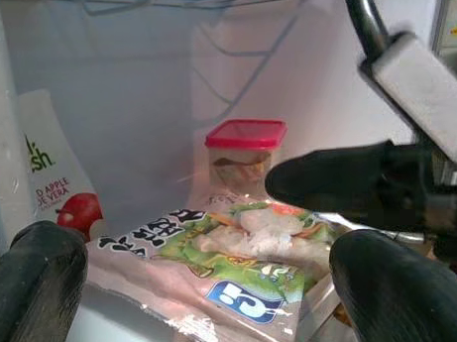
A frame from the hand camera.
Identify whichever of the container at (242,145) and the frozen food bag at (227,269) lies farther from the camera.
The container
